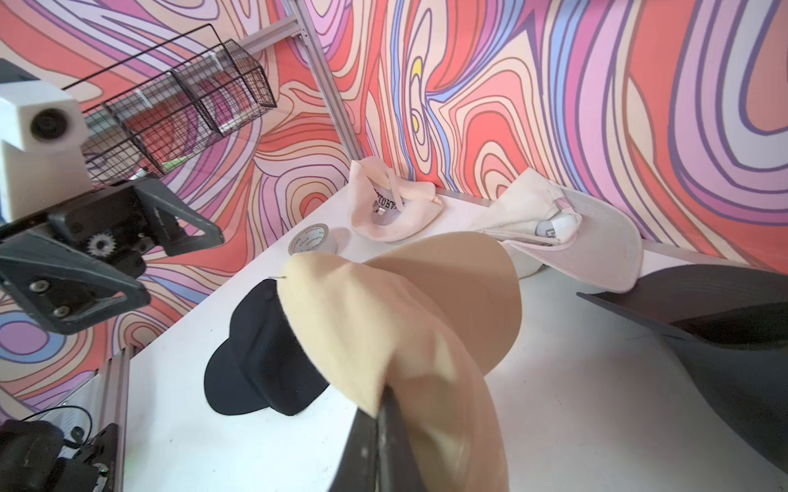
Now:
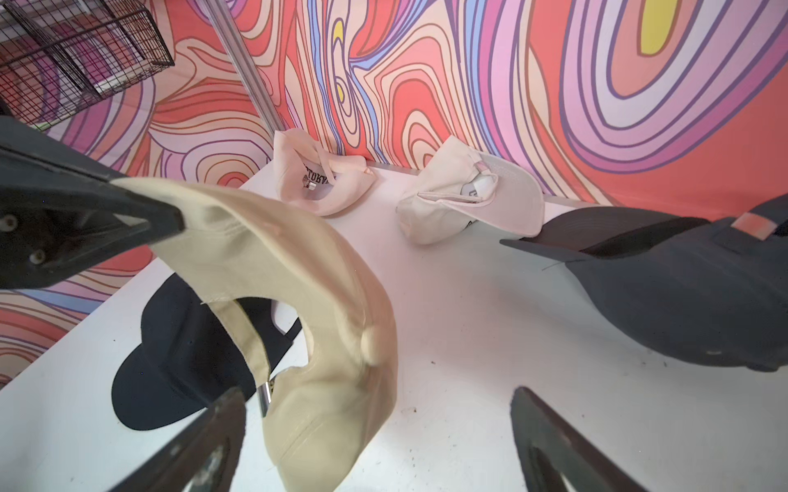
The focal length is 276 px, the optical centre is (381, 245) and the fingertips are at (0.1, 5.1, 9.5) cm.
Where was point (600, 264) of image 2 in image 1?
[710, 350]
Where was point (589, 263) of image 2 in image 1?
[693, 344]
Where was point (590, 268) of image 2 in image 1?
[693, 351]
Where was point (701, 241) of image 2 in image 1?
out of view
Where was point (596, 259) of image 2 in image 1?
[703, 343]
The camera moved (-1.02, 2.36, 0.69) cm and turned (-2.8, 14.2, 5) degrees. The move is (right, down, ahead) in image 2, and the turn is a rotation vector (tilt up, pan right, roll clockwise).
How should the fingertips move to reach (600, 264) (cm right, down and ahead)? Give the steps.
In image 1: (710, 350)
Lens distortion: small, but non-square pixels can throw off triangulation
Depth ~ 22.6 cm
Right of the camera ~ 18.1 cm
Down from the camera ~ 1.4 cm
Offset = (right, down, depth) - fingertips = (18.1, 1.4, 22.6) - (0.1, 5.1, 9.5) = (18.0, -3.7, 13.1) cm
Between the fingers? no
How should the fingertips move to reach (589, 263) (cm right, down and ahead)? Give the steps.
In image 1: (693, 344)
Lens distortion: small, but non-square pixels can throw off triangulation
Depth ~ 23.7 cm
Right of the camera ~ 17.9 cm
Down from the camera ~ 1.4 cm
Offset = (right, down, depth) - fingertips = (17.9, 1.4, 23.7) - (0.1, 5.1, 9.5) = (17.8, -3.7, 14.2) cm
Between the fingers? no
